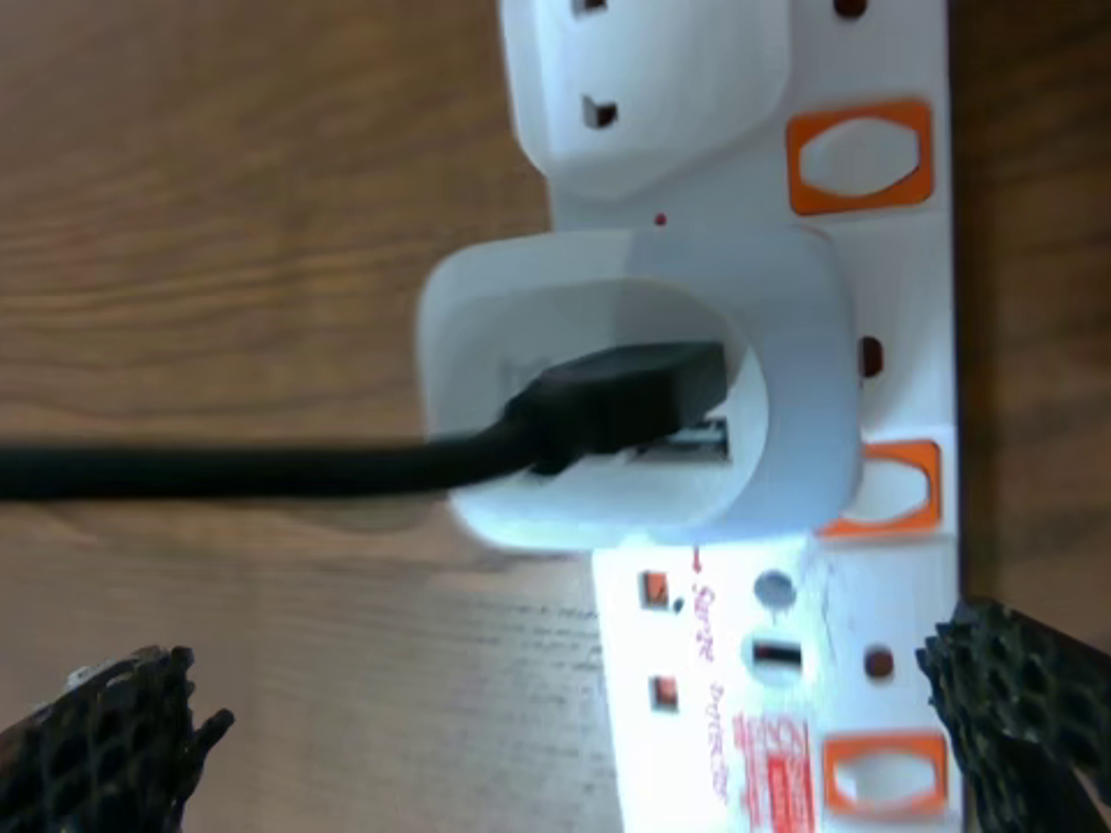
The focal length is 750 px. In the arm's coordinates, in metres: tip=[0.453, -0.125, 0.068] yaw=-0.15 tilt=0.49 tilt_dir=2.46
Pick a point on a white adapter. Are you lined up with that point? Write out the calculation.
White adapter: pixel (545, 299)
Going straight down, the gripper lands at: (659, 543)
Gap right in the image ~ -0.007 m
Gap up in the image ~ 0.048 m
Image right, in the arm's axes = (cos(yaw), sin(yaw)) = (cos(-0.15), sin(-0.15)) = (0.989, -0.149)
Image up, in the arm's axes = (-sin(yaw), cos(yaw)) = (0.149, 0.989)
Move = gap right * image right + gap up * image up = -0.007 * (0.989, -0.149) + 0.048 * (0.149, 0.989) = (0.000, 0.049) m
New position = tip + move = (0.453, -0.125) + (0.000, 0.049) = (0.453, -0.076) m
Distance to move = sqrt(0.000**2 + 0.049**2) = 0.049 m
Lined up (within 0.02 m)? 0.049 >= 0.02, so no
